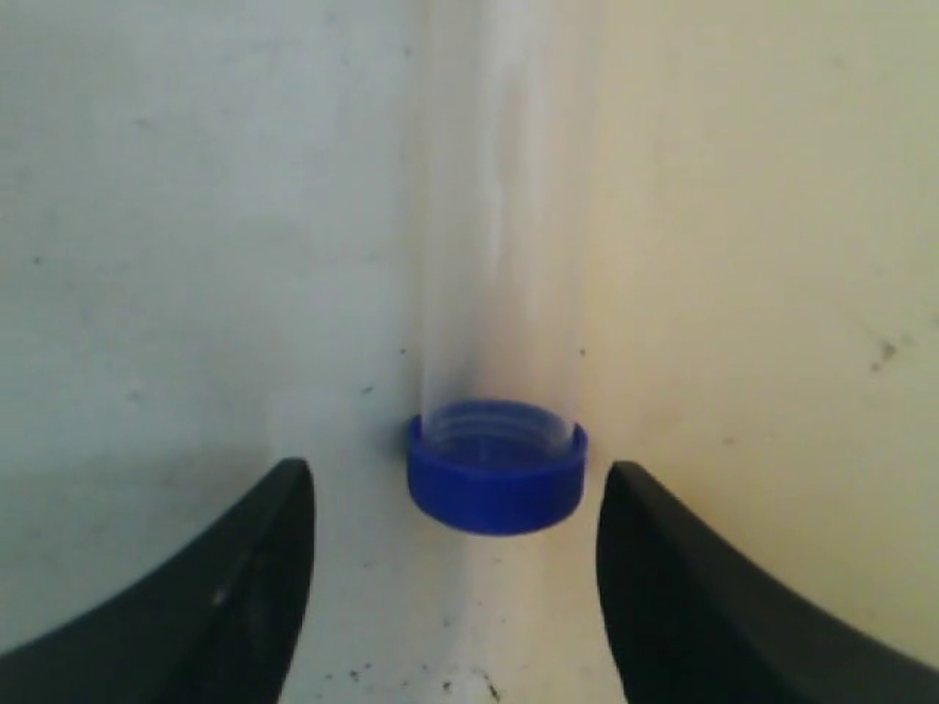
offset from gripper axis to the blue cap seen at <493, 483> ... 0.5 cm to the right and 0.7 cm up.
